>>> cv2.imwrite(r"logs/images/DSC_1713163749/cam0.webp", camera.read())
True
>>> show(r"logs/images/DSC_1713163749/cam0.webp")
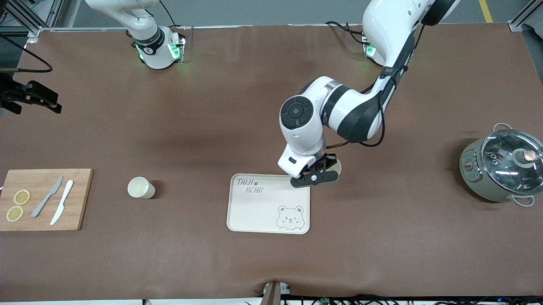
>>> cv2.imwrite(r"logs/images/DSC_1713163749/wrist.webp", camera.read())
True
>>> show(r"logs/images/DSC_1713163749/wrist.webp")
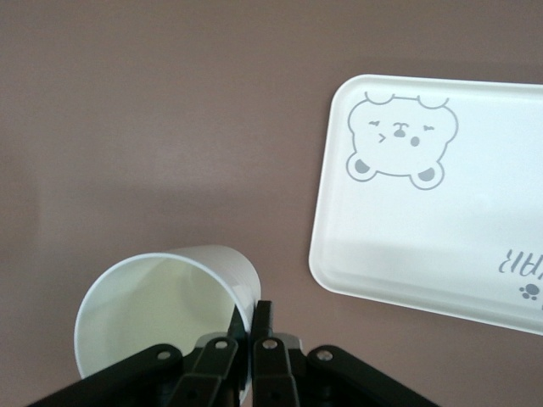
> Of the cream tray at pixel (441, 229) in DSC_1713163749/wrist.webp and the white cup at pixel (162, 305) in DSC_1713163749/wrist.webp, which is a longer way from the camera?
The cream tray
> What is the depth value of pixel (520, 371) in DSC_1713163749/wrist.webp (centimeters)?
About 31.1 cm
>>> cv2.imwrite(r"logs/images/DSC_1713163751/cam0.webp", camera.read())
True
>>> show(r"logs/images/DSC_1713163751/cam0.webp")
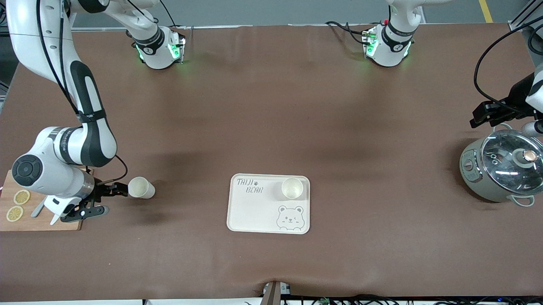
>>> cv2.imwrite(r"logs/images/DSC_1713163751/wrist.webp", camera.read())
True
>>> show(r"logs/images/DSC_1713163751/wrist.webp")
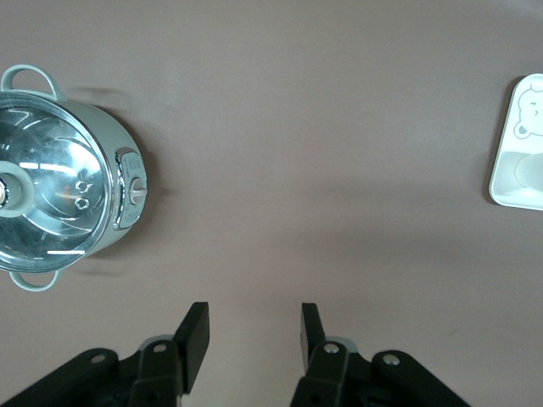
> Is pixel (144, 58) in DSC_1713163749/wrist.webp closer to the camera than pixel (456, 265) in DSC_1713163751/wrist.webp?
Yes
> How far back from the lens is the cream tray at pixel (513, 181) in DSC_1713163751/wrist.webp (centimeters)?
About 57.2 cm
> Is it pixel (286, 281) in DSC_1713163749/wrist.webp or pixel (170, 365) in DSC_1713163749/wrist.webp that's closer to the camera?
Pixel (170, 365) in DSC_1713163749/wrist.webp
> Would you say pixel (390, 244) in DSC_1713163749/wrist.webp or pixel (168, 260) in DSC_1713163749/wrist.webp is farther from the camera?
Pixel (390, 244) in DSC_1713163749/wrist.webp
